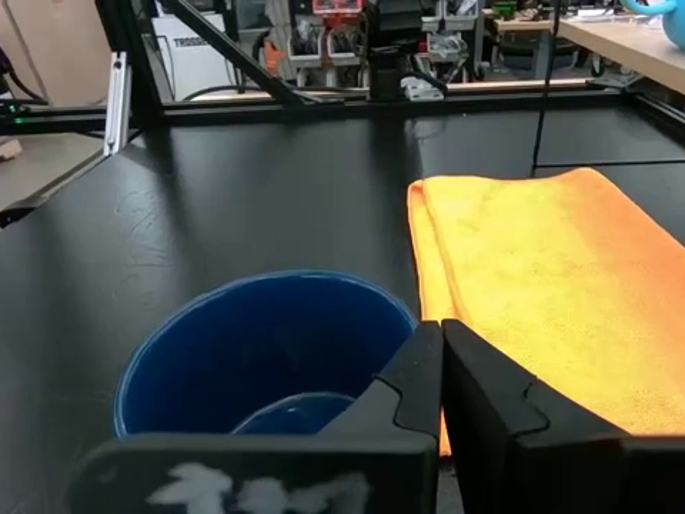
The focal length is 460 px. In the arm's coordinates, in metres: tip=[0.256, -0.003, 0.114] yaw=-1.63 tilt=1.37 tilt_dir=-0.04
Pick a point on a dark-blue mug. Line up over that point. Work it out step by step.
Dark-blue mug: at (267, 356)
Spot straight below the gripper: below the image
Error right in the image ~ -0.079 m
Error up in the image ~ 0.084 m
Image right, in the arm's axes = (cos(yaw), sin(yaw)) = (cos(-1.63), sin(-1.63)) = (-0.059, -0.998)
Image up, in the arm's axes = (-sin(yaw), cos(yaw)) = (0.998, -0.059)
Move = error right * image right + error up * image up = -0.079 * (-0.059, -0.998) + 0.084 * (0.998, -0.059) = (0.088, 0.074) m
Goal = tip + move = (0.256, -0.003) + (0.088, 0.074) = (0.344, 0.071) m
Length of the move = sqrt(0.088**2 + 0.074**2) = 0.115 m
Lined up to begin with (within 0.02 m)? 0.115 >= 0.02, so no
